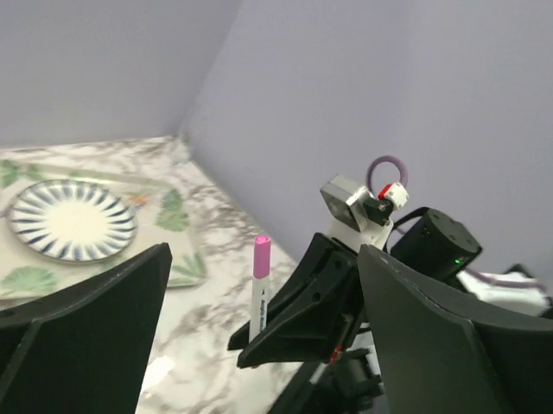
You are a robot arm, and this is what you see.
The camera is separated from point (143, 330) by 0.120 m.
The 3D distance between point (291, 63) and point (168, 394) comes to 0.746 m.
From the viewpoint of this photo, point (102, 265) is 0.593 m away.
